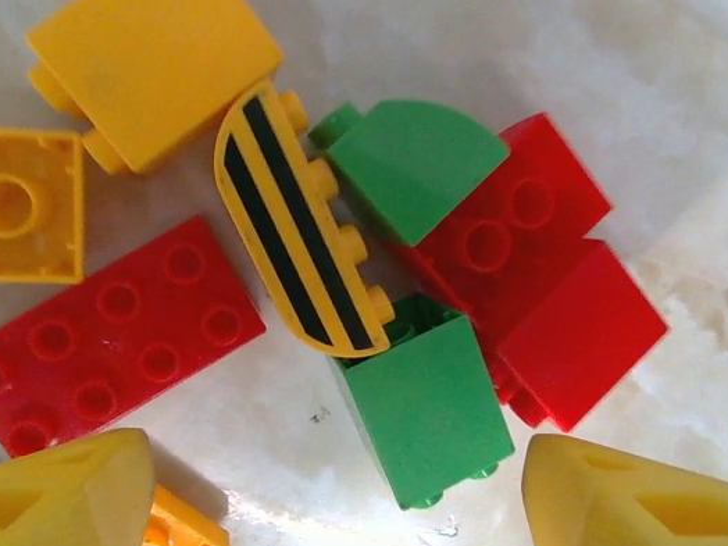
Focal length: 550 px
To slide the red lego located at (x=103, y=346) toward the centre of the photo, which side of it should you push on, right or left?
Left.

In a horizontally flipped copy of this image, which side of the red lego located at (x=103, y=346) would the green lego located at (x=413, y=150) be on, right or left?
Left.

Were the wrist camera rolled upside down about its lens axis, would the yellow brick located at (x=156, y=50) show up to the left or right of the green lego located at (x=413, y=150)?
Right.

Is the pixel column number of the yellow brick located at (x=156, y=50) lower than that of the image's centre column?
Yes.

